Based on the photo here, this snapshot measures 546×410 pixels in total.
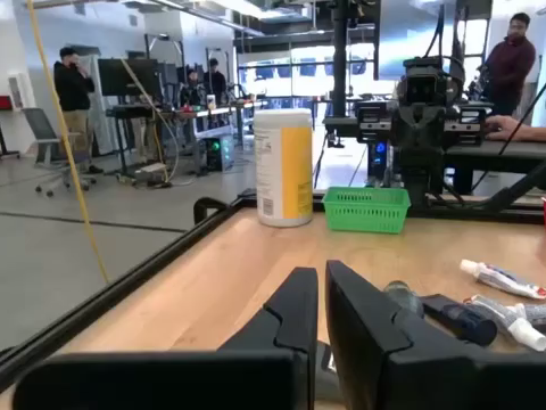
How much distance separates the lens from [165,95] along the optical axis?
15.609 ft

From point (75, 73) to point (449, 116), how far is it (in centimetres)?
470.0

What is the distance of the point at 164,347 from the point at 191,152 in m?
5.220

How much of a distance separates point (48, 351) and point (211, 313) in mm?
170

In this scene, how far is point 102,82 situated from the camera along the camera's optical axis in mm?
4243

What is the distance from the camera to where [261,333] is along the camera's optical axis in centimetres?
6.4

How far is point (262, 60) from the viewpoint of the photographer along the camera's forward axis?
5.004 metres

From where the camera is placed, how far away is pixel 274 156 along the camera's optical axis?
0.665m

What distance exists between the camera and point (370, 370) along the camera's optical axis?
0.067 meters

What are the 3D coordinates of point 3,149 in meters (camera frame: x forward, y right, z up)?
(5.883, -4.248, 0.870)

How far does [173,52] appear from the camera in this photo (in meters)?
5.245

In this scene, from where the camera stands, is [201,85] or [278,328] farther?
[201,85]

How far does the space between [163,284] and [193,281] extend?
4.2cm

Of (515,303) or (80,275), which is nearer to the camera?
(515,303)

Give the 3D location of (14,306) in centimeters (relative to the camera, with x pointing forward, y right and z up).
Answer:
(209.9, -146.7, -57.7)

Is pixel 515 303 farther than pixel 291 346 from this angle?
Yes

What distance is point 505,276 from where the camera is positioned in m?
0.451
